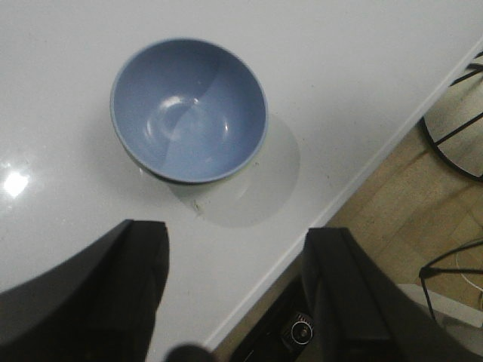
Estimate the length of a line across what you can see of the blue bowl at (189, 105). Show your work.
Actual size ≈ 13.3 cm
Opposite edges: (111, 111), (266, 111)
Apparent size = 266 - 111 = 155 px
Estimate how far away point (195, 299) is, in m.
0.334
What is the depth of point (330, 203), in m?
0.377
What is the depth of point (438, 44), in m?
0.457
